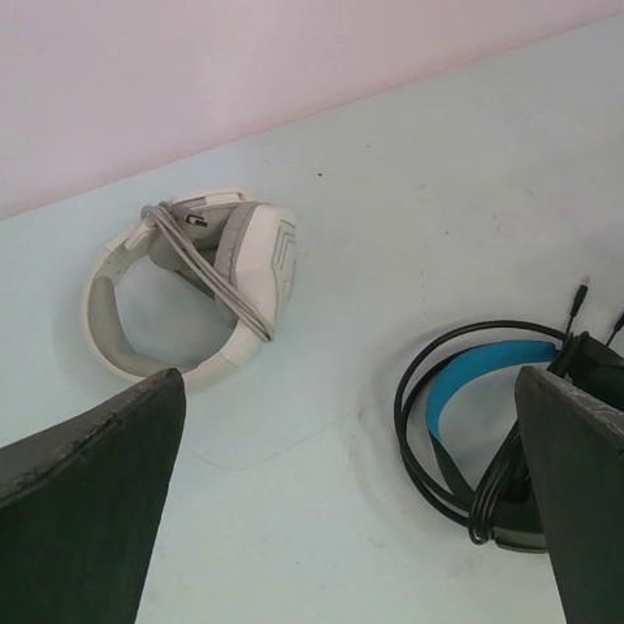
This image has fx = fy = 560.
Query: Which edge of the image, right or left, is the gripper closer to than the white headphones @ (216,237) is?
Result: right
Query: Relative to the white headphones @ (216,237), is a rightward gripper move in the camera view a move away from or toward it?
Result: away from
